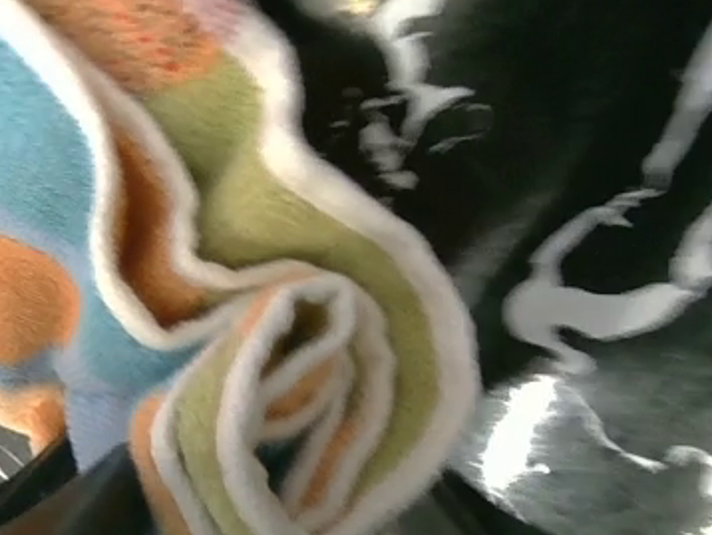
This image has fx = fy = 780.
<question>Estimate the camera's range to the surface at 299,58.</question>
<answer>around 11.3 cm</answer>
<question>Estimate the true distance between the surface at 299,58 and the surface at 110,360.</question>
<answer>around 6.0 cm</answer>
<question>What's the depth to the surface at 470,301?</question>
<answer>around 12.8 cm</answer>
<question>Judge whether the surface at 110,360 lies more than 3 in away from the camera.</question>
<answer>yes</answer>
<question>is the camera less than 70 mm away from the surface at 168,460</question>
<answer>no</answer>
